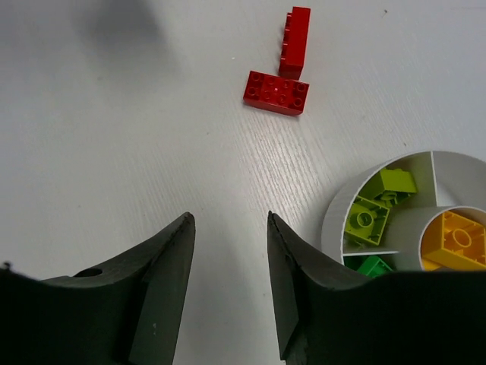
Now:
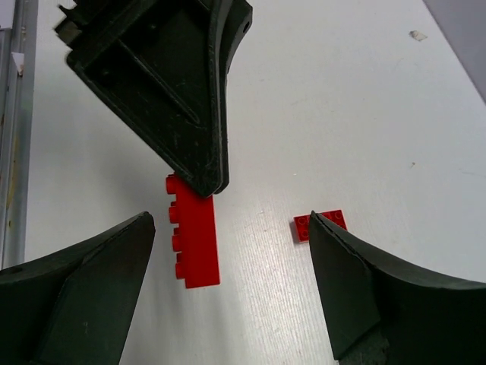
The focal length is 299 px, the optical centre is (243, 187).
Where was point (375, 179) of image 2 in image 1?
[336, 43]
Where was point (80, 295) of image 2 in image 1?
on the gripper
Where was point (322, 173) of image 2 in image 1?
[267, 50]
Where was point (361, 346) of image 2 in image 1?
on the gripper
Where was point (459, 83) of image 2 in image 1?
out of view
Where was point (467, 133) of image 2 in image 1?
out of view
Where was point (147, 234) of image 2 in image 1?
on the gripper
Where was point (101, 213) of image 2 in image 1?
[20, 152]
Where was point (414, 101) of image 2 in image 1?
out of view
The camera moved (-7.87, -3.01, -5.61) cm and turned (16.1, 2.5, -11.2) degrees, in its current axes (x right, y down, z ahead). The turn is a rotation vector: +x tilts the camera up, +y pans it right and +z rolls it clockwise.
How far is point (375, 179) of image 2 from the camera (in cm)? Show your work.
In image 1: (336, 43)
Lens distortion: small
Without the rotation = (336, 43) rotated by (-16.1, -2.5, 11.2) degrees = (331, 154)
Parallax in x = 331 − 375 = -44 px
Pixels from centre = 331 − 243 = 88 px
Depth = (focal length × move right − pixels from centre × move ahead) ÷ parallax = (299 × (-7.87) − 88 × (-5.61)) ÷ (-44) = (-2353.13 − (-493.68)) ÷ (-44) = -1859.45 ÷ (-44) = 42.3 cm
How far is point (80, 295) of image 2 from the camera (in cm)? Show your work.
In image 1: it moves with the camera, so can't triangulate
Depth ≈ 8.3 cm
